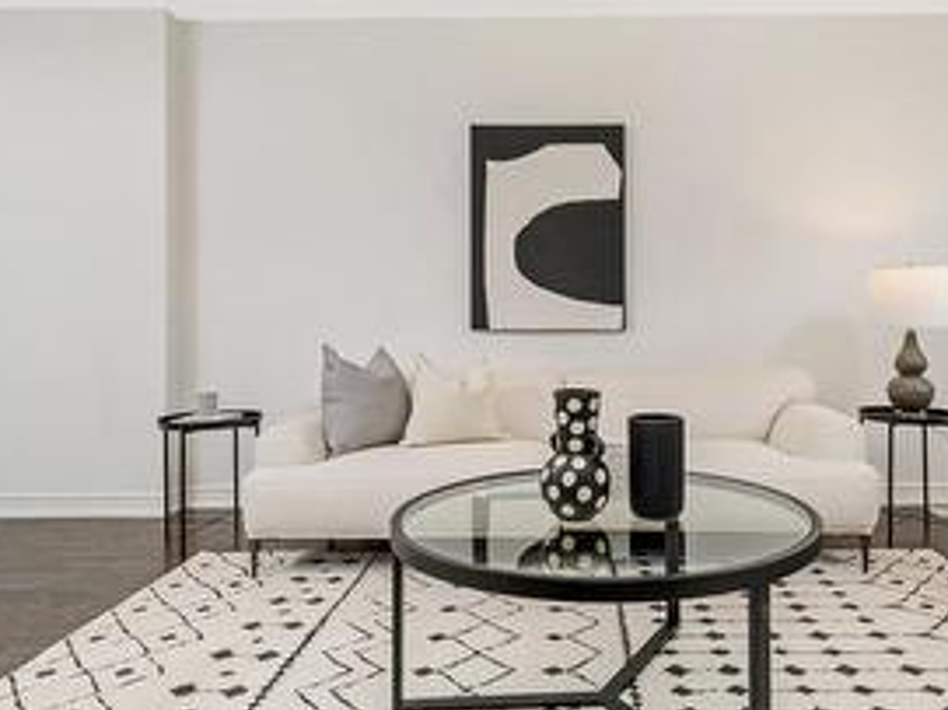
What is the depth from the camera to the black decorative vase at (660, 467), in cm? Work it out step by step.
Opposite edges: (656, 412), (658, 521)
Actual span parallel to the image plane ≈ 26.8 cm
Span in pixels = √((658 − 656)² + (521 − 412)²) = 109 px
Focal length ≈ 820 px
Depth = focal length × actual span / span in pixels = 820 × 26.8 / 109 = 201.6 cm
